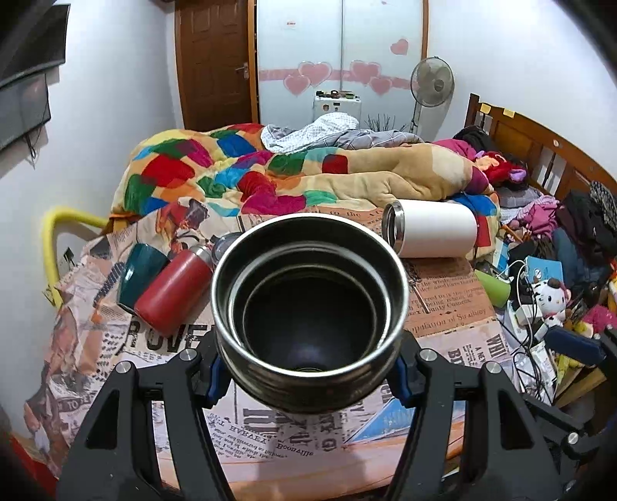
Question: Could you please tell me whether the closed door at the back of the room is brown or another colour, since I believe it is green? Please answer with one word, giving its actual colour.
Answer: Brown

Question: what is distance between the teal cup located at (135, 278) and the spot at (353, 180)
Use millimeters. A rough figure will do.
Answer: 589

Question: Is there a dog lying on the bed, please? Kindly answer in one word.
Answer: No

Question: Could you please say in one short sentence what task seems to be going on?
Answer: A two-fingered gripper seems to be picking up or holding a round metal container above a table.

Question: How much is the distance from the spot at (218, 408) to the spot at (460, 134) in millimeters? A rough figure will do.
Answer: 1708

